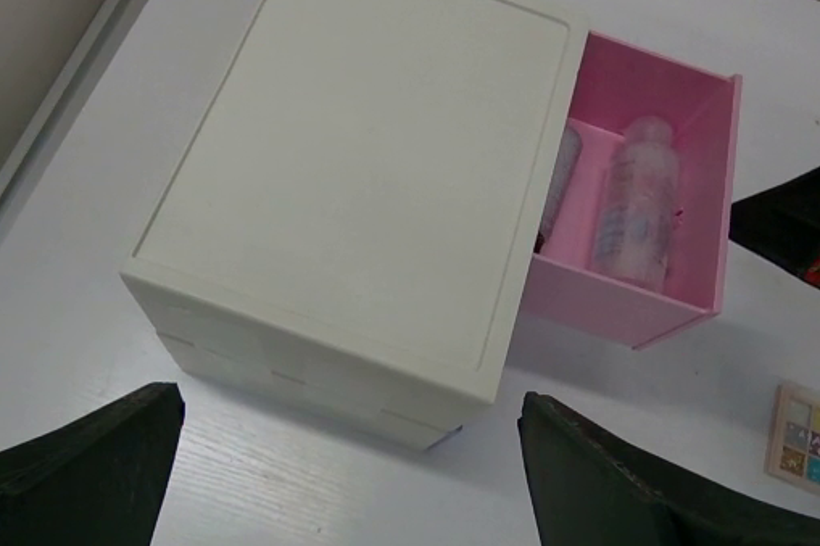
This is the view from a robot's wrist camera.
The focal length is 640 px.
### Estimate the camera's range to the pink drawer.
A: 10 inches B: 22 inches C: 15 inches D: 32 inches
C: 15 inches

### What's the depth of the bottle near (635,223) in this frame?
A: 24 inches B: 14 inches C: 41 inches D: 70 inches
B: 14 inches

